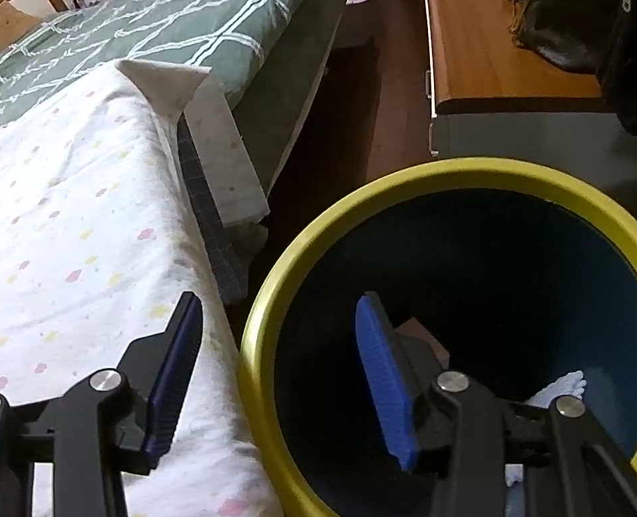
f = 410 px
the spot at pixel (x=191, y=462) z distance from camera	0.127 metres
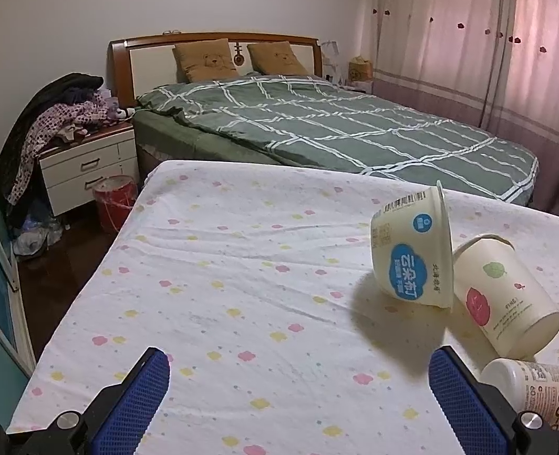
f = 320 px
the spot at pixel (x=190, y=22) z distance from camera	1.933 metres
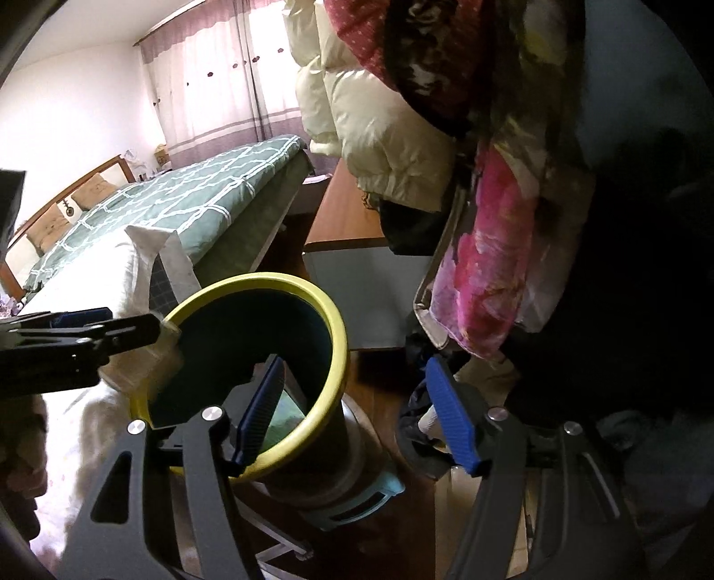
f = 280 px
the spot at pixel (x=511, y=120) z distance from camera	0.097 metres
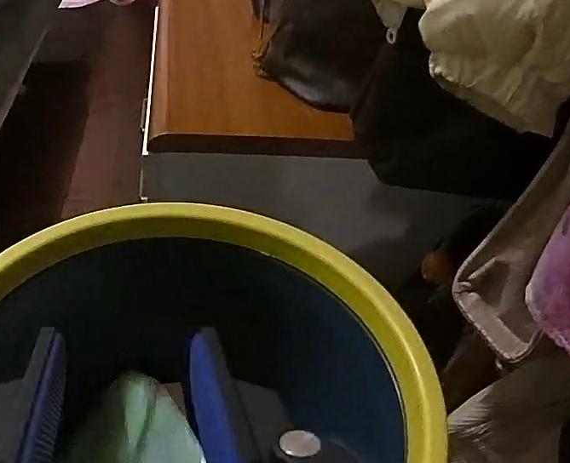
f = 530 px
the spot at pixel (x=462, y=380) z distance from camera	0.520 metres
